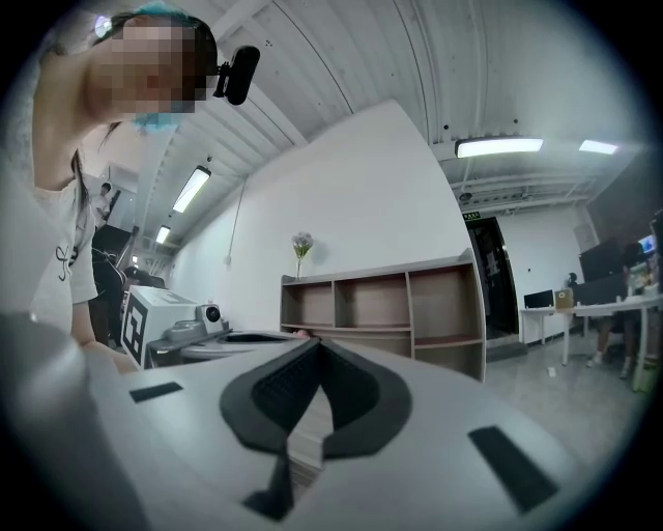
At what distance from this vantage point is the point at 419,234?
68.4cm

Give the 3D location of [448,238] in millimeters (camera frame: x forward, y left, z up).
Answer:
(611, -568, 127)

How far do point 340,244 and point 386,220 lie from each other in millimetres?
290

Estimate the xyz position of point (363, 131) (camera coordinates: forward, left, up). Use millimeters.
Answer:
(1026, -305, 1096)

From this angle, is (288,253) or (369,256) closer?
(369,256)

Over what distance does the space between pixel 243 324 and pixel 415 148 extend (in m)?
1.805

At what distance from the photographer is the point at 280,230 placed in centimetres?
118.3

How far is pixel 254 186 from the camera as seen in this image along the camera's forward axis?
5.402ft

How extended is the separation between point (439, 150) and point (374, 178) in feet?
4.868

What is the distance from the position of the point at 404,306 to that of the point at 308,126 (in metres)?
1.838

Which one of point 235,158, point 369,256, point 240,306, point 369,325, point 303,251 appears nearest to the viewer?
point 369,325

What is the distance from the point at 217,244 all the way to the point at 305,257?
5.043ft

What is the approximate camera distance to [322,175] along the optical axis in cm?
110.2

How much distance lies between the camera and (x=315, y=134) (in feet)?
4.363

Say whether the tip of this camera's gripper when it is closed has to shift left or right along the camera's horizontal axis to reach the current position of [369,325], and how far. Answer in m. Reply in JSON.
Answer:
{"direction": "right", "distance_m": 0.209}

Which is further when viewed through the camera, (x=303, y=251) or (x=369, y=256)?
(x=303, y=251)

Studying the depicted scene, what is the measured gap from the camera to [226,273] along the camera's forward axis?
148.8 centimetres

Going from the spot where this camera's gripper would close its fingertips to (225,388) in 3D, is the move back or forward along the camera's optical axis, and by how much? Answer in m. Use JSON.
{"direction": "back", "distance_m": 0.063}

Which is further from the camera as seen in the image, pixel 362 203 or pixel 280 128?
pixel 280 128

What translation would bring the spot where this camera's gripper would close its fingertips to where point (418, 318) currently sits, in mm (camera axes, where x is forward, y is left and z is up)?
(486, -402, -177)

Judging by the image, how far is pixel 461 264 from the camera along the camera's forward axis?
0.454 m

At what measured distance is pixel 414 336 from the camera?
22.80 inches

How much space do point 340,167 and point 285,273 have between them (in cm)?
86.5

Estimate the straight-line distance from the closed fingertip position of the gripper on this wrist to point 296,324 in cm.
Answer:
81.3

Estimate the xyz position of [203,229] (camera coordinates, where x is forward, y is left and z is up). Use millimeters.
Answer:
(2301, 2147, 626)

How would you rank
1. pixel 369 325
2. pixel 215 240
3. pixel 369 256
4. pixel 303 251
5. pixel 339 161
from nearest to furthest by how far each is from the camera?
pixel 369 325, pixel 369 256, pixel 303 251, pixel 339 161, pixel 215 240

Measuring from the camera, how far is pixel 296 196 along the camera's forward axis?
46.86 inches
